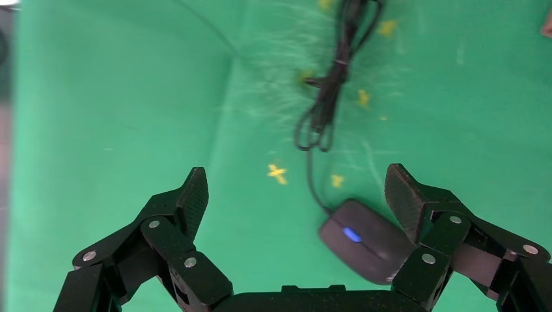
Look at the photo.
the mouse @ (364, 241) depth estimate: 10 inches
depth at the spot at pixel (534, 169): 11 inches
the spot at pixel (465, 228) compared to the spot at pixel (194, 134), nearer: the spot at pixel (465, 228)
